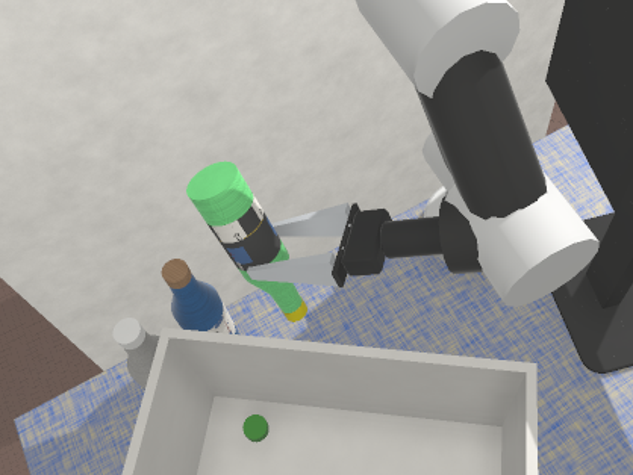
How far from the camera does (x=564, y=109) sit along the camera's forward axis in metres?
0.990

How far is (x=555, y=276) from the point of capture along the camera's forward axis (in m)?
0.694

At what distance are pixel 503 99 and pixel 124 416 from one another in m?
0.658

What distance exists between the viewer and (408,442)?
92.7 cm

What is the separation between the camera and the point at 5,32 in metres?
0.935

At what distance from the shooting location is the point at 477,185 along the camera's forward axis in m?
0.664

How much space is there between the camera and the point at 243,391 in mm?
943

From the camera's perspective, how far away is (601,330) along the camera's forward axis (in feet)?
3.151

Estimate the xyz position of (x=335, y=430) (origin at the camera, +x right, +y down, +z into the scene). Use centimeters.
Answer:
(2.5, 24.8, 94.5)

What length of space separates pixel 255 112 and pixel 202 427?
22.99 inches

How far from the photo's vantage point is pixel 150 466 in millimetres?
776

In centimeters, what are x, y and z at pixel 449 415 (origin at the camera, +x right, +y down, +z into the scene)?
(16.7, 22.2, 91.0)

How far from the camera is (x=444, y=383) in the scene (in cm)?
80.2

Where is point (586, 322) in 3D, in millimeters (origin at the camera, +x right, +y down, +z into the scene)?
(367, 116, 968)
